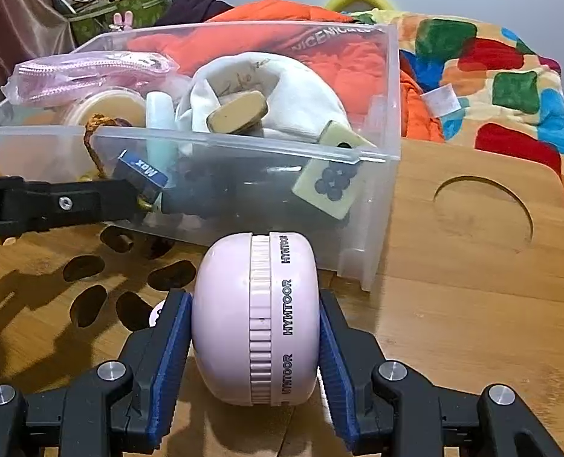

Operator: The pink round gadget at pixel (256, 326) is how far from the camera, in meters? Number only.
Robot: 0.099
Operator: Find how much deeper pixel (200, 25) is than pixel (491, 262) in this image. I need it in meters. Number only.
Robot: 0.068
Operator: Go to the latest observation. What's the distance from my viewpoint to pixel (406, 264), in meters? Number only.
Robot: 0.188
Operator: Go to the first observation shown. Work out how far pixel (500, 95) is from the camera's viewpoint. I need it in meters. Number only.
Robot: 0.574
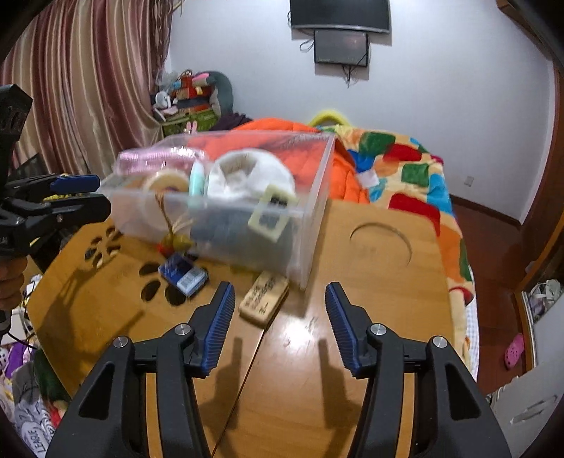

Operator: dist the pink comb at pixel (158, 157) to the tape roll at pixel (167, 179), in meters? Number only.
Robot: 0.031
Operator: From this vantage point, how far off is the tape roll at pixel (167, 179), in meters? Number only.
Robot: 0.203
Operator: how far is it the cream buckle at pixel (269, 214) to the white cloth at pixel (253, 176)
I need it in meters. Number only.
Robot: 0.055
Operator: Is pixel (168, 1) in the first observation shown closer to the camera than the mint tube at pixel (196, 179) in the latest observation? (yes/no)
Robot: No
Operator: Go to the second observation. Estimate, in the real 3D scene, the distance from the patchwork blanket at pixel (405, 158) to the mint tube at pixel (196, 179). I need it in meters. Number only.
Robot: 0.716
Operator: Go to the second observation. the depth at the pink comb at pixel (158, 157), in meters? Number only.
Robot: 0.202
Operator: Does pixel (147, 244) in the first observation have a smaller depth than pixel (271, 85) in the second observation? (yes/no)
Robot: Yes
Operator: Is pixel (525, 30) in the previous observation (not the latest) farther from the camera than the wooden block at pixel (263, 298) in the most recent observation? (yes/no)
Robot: Yes
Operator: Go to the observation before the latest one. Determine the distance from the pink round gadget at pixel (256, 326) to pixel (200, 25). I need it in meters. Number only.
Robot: 0.243
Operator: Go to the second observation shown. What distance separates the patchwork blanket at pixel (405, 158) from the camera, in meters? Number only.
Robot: 0.639
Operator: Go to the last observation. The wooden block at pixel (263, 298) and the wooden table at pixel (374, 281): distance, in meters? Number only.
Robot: 0.098
